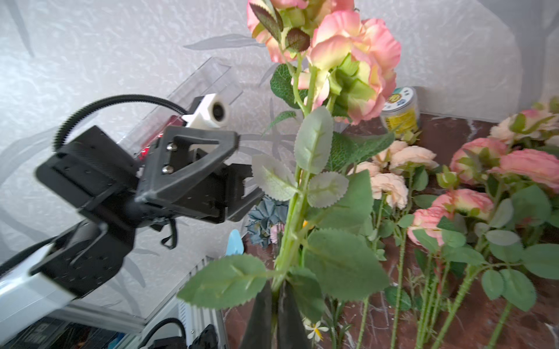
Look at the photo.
closer one (the spot at [297, 291], the spot at [466, 20]) = spot at [297, 291]
nearer the camera, the spot at [231, 42] or the spot at [368, 45] = spot at [368, 45]
distant one of the spot at [195, 61], the spot at [491, 64] = spot at [195, 61]
the spot at [43, 129] depth estimate (cm) = 40.8
